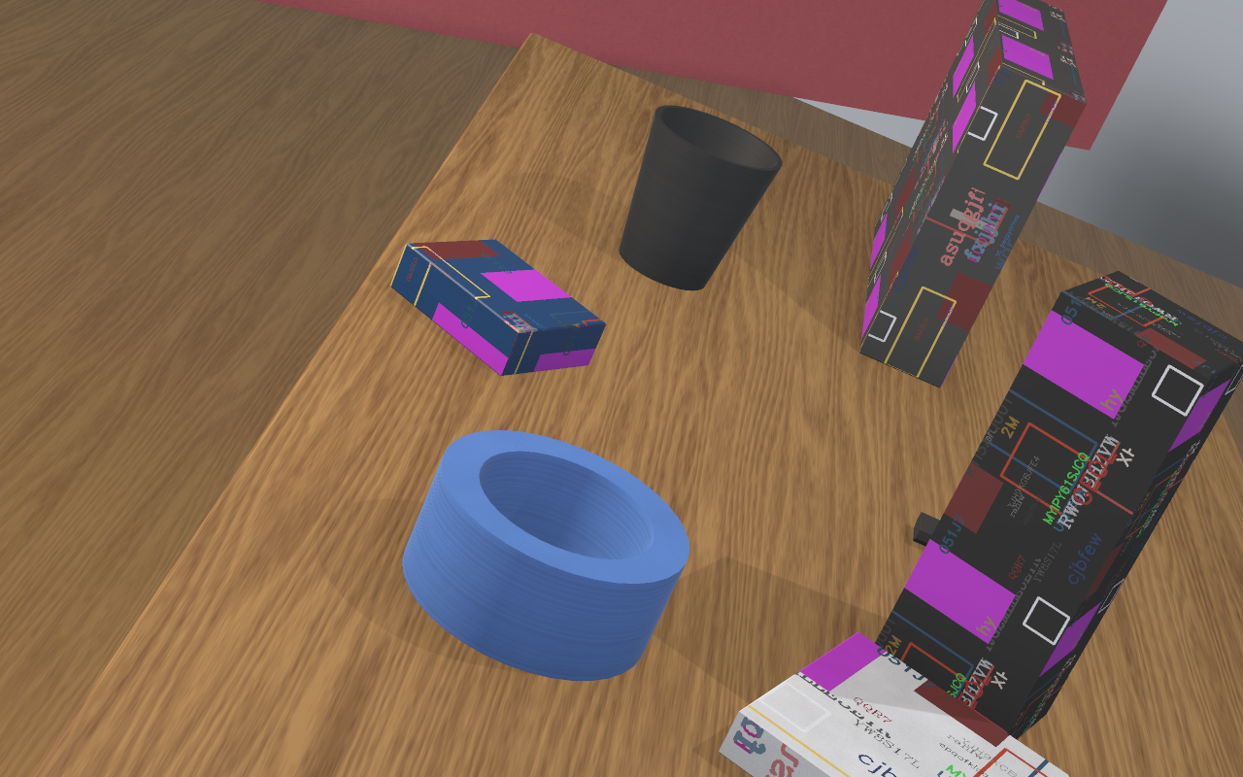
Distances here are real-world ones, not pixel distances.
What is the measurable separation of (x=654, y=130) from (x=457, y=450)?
0.422 meters

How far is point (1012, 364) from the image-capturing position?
1.348 metres

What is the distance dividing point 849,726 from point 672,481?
214mm

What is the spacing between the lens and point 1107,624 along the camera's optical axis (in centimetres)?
105.0

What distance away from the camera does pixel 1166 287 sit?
5.295 m

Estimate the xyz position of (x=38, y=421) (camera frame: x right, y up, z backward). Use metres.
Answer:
(-0.747, -0.042, -2.630)

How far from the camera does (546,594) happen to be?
2.585ft

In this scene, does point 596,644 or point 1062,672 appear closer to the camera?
point 596,644

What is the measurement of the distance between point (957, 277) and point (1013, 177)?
69 millimetres

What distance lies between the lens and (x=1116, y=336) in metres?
0.817

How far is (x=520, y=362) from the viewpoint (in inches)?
40.71

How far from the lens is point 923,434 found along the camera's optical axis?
1180 millimetres

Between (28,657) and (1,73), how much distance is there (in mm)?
1663

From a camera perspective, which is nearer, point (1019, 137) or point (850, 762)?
point (850, 762)

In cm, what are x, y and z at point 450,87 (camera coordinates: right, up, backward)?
(-37.3, 65.3, -446.1)

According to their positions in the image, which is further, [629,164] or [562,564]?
[629,164]

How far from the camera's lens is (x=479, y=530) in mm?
790
